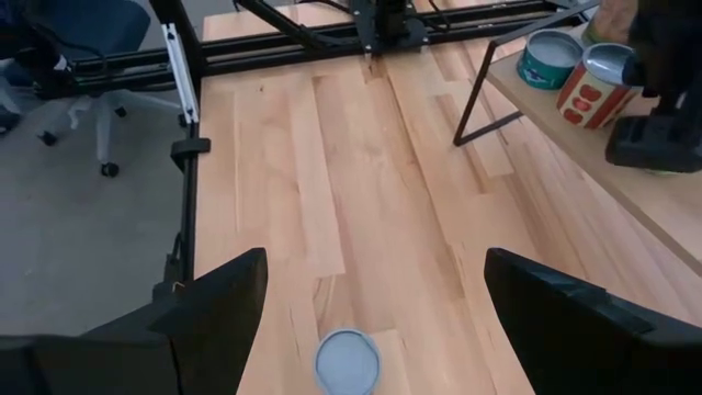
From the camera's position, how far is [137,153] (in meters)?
1.644

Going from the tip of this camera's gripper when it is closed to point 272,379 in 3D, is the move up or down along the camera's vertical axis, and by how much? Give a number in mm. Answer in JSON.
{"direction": "down", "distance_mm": 180}

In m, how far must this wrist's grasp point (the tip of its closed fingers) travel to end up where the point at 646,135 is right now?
0.270

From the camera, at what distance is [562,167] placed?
1.746 ft

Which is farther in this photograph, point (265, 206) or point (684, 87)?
point (265, 206)

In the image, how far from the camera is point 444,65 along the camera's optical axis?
0.649 metres

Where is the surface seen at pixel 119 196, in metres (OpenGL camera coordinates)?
(-0.989, 0.014, -1.523)

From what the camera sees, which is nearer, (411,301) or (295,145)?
(411,301)

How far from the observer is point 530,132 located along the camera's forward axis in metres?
0.567

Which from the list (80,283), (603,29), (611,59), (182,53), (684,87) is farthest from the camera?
(80,283)

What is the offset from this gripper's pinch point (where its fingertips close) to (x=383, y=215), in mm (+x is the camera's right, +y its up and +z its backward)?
(38, -3, -387)

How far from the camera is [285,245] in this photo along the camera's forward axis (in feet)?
1.561

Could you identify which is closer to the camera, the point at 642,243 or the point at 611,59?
the point at 611,59

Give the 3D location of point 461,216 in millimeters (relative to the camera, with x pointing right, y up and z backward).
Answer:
(157, -23, -493)

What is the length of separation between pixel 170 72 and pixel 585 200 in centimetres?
70.3

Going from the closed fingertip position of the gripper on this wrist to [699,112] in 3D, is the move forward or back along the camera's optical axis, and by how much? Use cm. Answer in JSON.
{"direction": "forward", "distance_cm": 14.1}

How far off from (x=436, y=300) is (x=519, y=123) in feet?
1.090

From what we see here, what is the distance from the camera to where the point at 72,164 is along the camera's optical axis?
1.616 m

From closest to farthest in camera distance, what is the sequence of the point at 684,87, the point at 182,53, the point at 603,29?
the point at 684,87 < the point at 603,29 < the point at 182,53

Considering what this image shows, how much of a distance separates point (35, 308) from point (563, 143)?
5.601ft

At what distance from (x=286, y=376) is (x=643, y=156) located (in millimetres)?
392

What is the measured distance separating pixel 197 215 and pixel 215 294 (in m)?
0.466

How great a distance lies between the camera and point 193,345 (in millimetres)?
64

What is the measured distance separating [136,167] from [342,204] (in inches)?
57.55

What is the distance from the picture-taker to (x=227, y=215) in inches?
19.68

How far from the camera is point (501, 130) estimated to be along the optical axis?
571mm

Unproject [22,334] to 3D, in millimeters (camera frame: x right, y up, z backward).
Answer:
(-1145, -471, -1240)
